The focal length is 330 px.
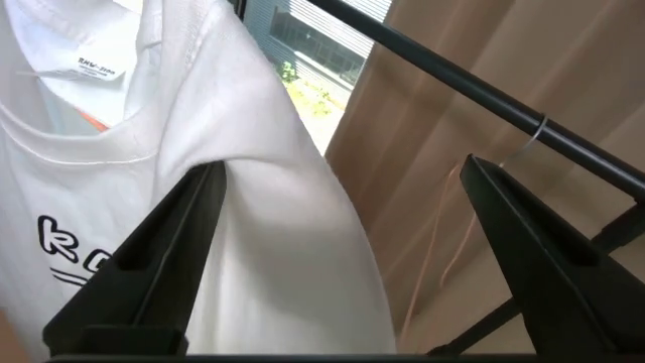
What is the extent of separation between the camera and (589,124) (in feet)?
1.651

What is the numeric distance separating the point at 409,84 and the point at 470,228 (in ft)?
1.048

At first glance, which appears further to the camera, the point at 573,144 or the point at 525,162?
the point at 525,162

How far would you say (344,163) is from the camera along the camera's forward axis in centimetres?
79.4

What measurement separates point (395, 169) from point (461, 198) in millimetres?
147

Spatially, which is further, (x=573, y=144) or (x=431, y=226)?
(x=431, y=226)

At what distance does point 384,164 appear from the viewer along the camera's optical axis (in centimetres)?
73.4

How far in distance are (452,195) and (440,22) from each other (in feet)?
1.085

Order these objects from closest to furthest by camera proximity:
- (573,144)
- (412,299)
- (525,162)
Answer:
(573,144) < (525,162) < (412,299)

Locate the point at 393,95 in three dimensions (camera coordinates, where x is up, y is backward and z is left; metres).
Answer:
(0.180, -0.672, -0.151)

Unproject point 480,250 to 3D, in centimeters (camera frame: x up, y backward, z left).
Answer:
(-14.1, -67.2, -33.2)

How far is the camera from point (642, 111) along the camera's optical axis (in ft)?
1.508

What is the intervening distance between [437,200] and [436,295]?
0.821 feet

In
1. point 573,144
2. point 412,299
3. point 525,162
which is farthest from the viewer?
point 412,299

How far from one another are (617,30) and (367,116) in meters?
0.416

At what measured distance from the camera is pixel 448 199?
0.678 meters

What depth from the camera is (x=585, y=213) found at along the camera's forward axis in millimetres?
537

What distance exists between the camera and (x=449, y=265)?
0.724 metres

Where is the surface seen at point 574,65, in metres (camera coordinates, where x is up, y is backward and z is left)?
(0.181, -0.493, -0.392)

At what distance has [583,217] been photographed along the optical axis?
0.542 m

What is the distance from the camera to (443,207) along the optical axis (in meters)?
0.691

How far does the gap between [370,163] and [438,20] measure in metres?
0.319
